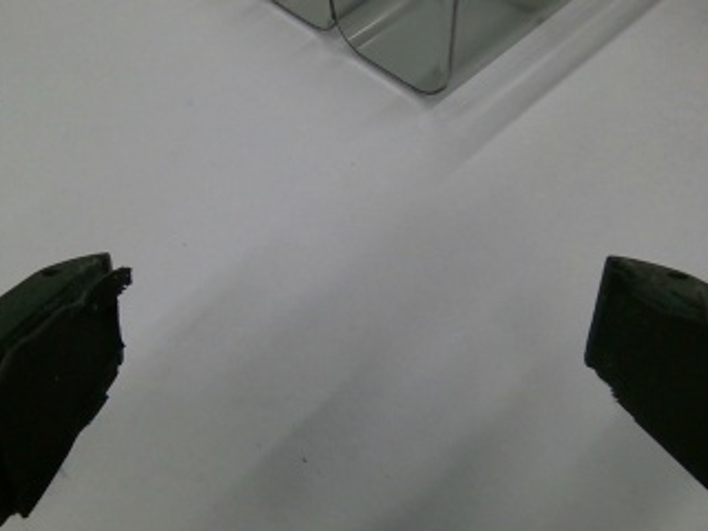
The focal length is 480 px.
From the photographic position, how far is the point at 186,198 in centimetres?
17.0

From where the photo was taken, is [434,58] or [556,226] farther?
[434,58]

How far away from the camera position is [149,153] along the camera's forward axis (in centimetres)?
18.3

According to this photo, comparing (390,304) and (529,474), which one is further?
(390,304)

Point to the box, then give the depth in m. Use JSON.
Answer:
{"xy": [425, 36], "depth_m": 0.196}

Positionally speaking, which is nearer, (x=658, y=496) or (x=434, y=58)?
(x=658, y=496)

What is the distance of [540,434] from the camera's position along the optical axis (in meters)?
0.12

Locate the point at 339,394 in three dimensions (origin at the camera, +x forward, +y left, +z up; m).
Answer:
(0.131, 0.004, -0.035)

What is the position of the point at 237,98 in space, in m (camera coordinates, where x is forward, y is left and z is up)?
(0.193, 0.048, 0.068)

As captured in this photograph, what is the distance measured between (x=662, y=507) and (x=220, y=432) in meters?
0.11

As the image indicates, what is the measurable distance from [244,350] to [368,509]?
5.5 cm

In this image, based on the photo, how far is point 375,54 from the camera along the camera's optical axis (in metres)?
0.19

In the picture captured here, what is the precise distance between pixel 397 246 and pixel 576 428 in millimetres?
69

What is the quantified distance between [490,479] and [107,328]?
0.309 feet

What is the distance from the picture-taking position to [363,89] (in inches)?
7.35

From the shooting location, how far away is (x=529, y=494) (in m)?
0.12

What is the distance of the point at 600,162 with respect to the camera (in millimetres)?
159

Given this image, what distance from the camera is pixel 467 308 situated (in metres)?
0.14
